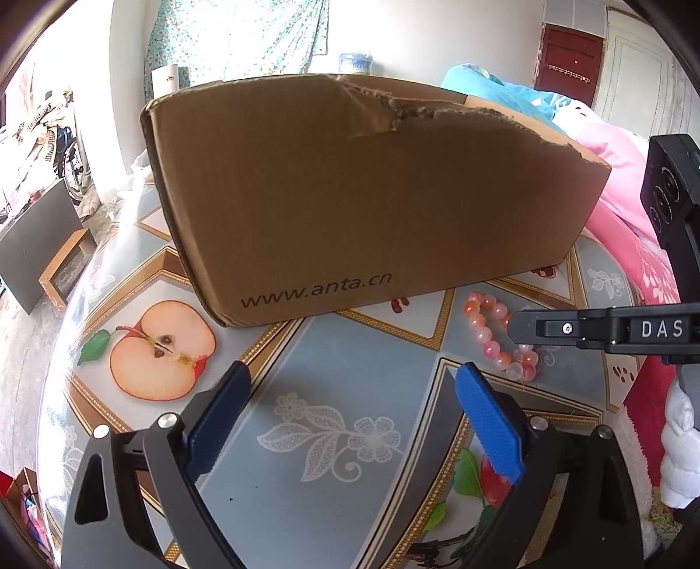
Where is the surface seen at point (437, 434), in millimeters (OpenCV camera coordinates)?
(39, 62, 104)

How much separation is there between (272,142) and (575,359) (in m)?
0.210

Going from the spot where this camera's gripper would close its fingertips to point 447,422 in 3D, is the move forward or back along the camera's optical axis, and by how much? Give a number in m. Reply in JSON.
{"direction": "back", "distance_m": 0.023}

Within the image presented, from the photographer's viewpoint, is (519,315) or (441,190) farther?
(519,315)

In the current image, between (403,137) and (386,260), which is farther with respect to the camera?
(386,260)

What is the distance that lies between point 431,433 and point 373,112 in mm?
126

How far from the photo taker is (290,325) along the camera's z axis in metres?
0.138

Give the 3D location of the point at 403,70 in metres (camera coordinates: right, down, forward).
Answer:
(0.432, -1.822, 1.584)

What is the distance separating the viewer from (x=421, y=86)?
0.238 metres

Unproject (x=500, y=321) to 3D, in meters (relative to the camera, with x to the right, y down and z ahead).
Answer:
(0.095, 0.017, 0.151)

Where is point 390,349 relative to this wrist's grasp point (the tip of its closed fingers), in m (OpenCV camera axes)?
(0.020, -0.007, 0.003)

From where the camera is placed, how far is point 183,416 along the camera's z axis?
0.225ft

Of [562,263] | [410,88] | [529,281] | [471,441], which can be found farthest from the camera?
[410,88]

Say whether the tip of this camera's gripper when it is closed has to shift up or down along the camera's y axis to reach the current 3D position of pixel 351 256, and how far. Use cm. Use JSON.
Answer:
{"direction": "up", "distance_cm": 5.2}

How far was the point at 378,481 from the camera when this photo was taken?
89 mm

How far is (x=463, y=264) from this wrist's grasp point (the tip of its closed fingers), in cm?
8.8

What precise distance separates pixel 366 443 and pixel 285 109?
0.408ft

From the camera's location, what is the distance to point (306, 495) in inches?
3.27

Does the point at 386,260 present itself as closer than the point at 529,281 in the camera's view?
Yes

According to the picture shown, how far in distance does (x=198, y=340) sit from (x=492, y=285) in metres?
0.191

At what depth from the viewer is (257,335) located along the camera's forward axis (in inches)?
5.18

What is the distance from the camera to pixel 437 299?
15.9 cm

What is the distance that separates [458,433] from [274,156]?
0.132m

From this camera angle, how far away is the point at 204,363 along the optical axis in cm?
11.7

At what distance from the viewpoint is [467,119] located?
78 millimetres

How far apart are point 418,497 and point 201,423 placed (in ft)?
0.284

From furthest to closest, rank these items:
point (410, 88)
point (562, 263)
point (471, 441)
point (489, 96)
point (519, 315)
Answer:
point (489, 96) > point (410, 88) > point (562, 263) > point (519, 315) > point (471, 441)
